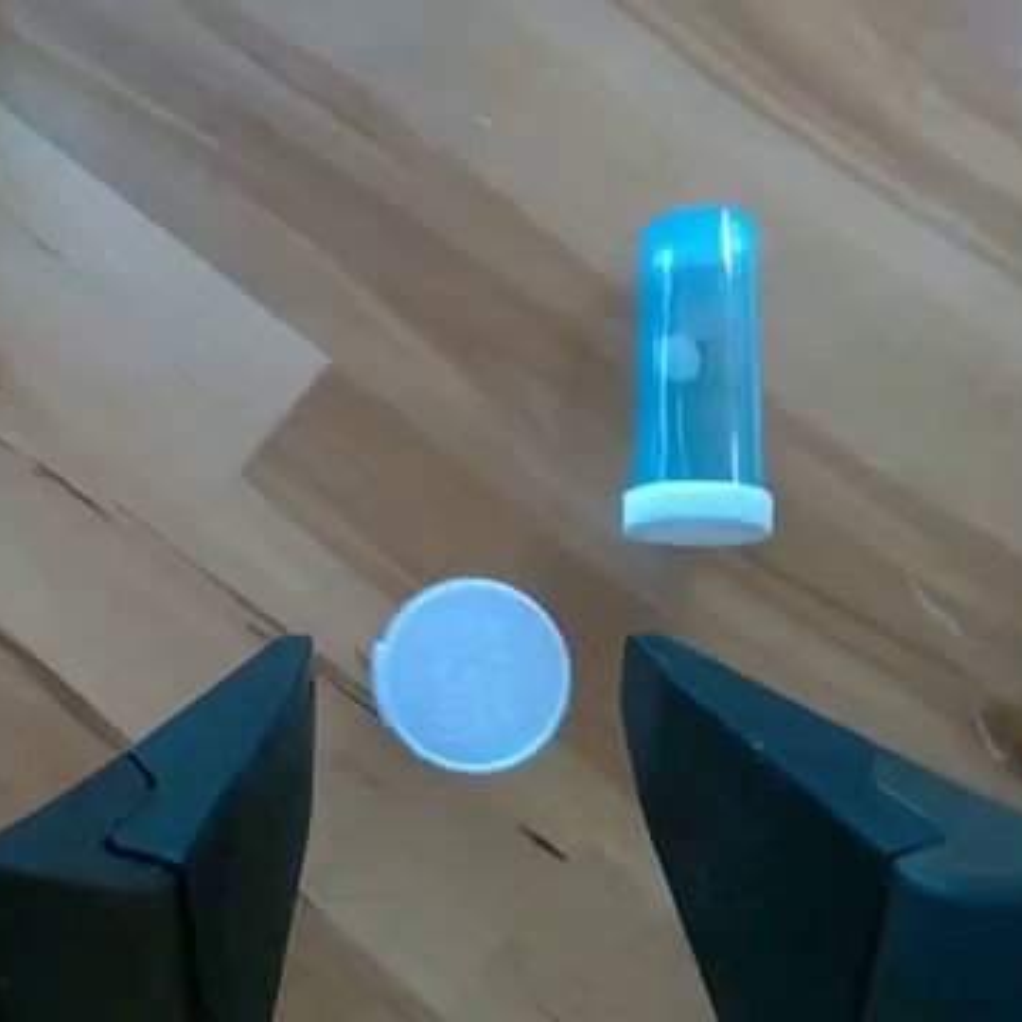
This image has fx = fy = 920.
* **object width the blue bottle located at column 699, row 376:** 2.2 centimetres
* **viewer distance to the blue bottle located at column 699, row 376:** 17.0 centimetres
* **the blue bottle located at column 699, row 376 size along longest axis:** 6.6 centimetres
